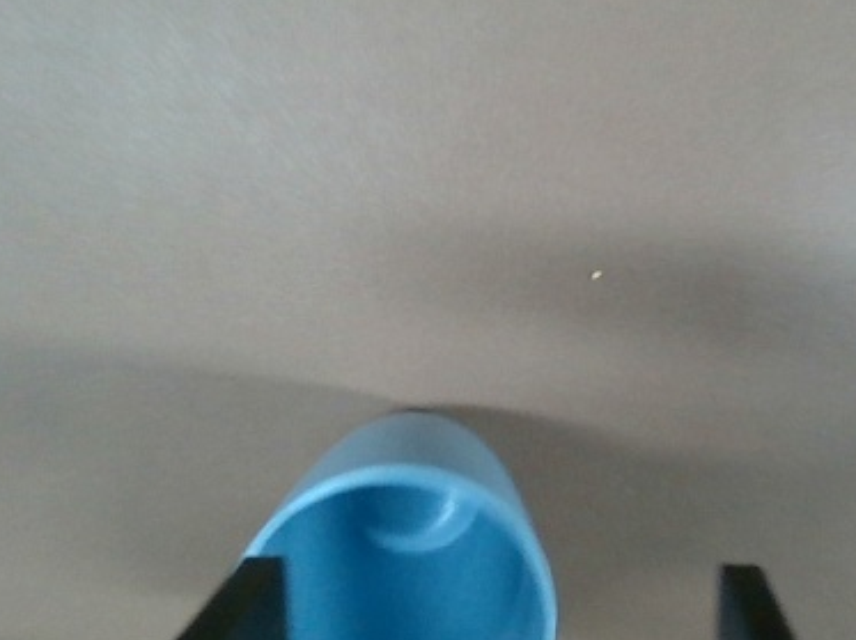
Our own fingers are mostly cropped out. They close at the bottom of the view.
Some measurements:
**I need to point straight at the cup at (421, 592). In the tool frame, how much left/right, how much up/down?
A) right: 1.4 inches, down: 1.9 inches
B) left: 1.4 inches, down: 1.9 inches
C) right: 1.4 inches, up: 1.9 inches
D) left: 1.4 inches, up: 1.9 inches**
B) left: 1.4 inches, down: 1.9 inches

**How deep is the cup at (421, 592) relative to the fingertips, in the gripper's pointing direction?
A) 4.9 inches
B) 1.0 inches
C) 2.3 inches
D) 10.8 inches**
A) 4.9 inches

